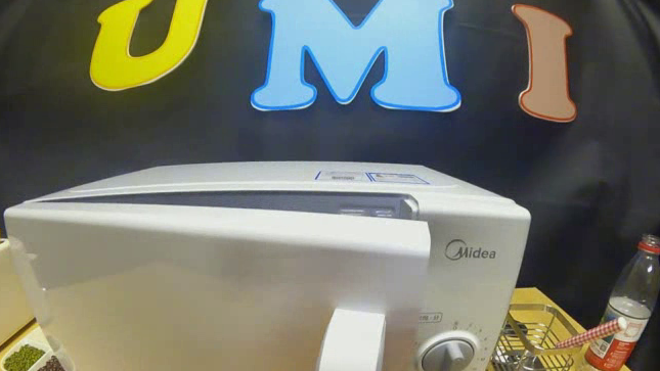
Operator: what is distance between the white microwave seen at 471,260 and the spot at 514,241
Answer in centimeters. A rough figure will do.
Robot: approx. 3 cm
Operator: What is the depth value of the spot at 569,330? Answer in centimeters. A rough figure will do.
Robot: approx. 25 cm
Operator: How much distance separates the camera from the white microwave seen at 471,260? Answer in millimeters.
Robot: approx. 168 mm
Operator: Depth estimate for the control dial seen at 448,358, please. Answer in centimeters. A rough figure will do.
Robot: approx. 17 cm
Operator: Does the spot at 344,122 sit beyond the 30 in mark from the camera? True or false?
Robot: false
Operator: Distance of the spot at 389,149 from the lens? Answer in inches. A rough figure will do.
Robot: approx. 22 in
